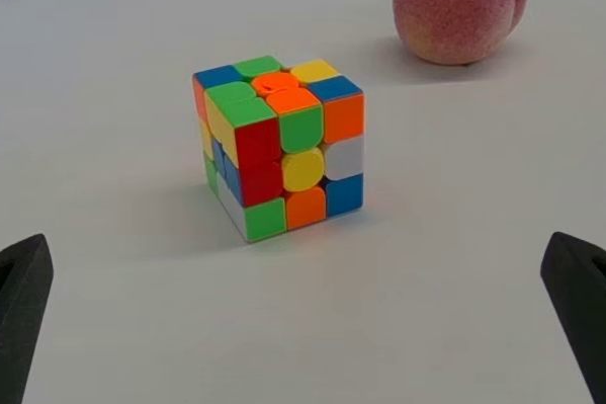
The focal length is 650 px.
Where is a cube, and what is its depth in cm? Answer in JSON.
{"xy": [280, 114], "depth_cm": 24.9}
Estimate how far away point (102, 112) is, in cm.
39.3
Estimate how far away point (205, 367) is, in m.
0.233
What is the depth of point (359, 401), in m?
0.215
